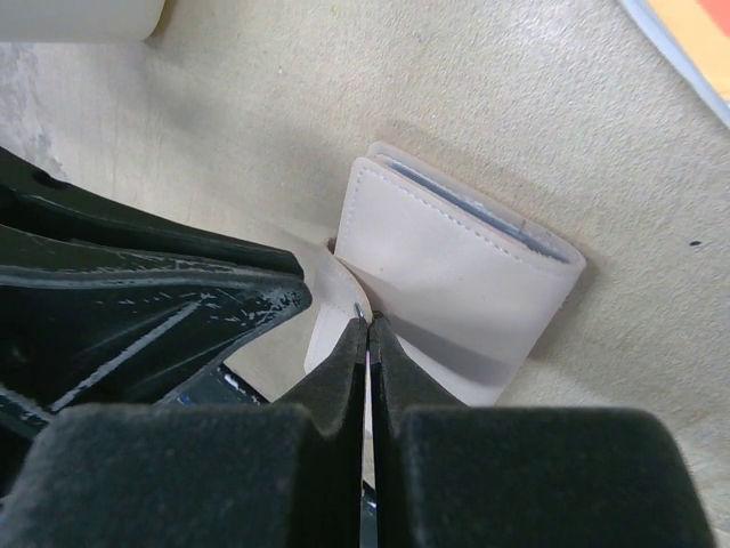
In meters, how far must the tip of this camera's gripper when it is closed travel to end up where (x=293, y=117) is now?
0.09

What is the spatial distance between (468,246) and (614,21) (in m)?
0.06

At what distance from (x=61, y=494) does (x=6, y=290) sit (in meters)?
0.10

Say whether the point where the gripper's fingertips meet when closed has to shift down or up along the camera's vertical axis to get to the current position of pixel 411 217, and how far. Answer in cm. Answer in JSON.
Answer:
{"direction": "up", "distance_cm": 3.4}

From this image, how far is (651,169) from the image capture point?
10.8 centimetres

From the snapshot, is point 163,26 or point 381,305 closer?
point 381,305

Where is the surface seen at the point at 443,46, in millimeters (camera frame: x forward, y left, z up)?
(129, -21, 68)

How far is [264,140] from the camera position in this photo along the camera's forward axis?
19.0cm

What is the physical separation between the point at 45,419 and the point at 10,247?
48 mm

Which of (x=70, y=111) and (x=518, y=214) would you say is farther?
(x=70, y=111)

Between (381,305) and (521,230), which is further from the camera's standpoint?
(381,305)

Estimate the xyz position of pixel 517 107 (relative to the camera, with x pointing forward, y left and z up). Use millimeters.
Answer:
(122, -40, 47)

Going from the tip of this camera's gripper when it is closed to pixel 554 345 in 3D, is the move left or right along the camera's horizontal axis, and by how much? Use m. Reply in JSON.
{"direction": "right", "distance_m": 0.059}

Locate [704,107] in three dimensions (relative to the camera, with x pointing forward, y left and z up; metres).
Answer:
(0.098, -0.074, 0.038)

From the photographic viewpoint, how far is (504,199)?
134 millimetres

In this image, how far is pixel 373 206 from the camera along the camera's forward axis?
13.8cm

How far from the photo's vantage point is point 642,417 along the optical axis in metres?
0.04

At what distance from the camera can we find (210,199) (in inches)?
9.07

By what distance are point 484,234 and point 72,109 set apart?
306 mm

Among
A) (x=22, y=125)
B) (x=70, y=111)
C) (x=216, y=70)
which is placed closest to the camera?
(x=216, y=70)

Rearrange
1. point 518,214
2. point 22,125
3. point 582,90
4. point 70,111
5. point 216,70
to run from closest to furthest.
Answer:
1. point 582,90
2. point 518,214
3. point 216,70
4. point 70,111
5. point 22,125

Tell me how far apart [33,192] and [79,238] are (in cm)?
1.6

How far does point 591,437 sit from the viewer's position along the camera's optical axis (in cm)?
3.3

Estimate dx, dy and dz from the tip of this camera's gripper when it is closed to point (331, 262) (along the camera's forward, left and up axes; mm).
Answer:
(7, 13, 22)

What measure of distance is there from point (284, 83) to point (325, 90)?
0.02m

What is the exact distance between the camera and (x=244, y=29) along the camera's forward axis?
17.4 centimetres

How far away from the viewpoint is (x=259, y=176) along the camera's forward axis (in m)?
0.20
